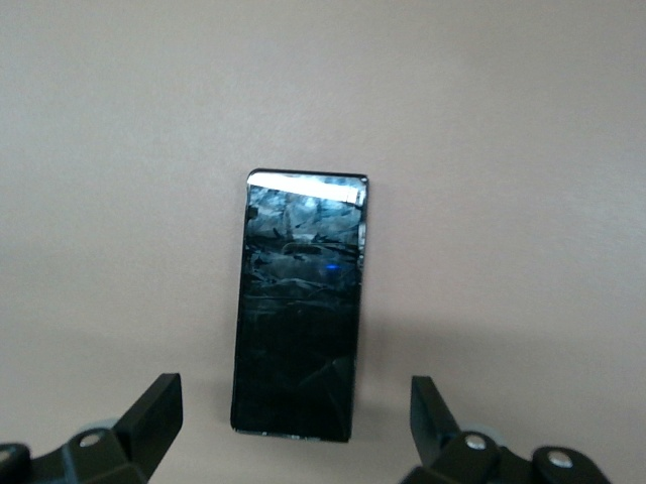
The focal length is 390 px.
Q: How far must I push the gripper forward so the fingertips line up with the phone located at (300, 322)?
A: 6.2 cm
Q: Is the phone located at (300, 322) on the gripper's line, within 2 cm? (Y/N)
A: Y
